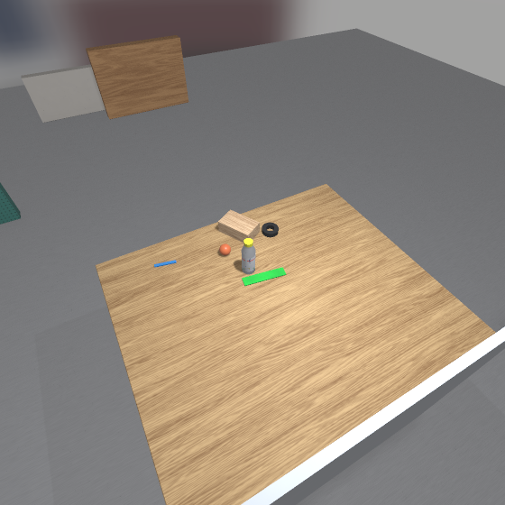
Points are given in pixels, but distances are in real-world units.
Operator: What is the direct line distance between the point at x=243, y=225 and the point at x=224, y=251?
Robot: Approximately 13.0 centimeters
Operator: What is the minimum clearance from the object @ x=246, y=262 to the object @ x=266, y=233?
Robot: Approximately 15.2 centimeters
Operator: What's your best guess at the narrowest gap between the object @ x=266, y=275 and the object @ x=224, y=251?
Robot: Approximately 11.1 centimeters
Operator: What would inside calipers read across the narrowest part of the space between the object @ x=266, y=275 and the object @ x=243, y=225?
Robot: Approximately 14.4 centimeters
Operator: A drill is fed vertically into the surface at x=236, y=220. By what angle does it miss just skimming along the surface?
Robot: Approximately 90°
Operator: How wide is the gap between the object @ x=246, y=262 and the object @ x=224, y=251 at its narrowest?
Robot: Approximately 6.8 centimeters
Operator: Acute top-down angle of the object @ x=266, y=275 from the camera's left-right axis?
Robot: Approximately 19°
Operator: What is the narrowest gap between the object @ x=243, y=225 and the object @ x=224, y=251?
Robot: Approximately 6.0 centimeters
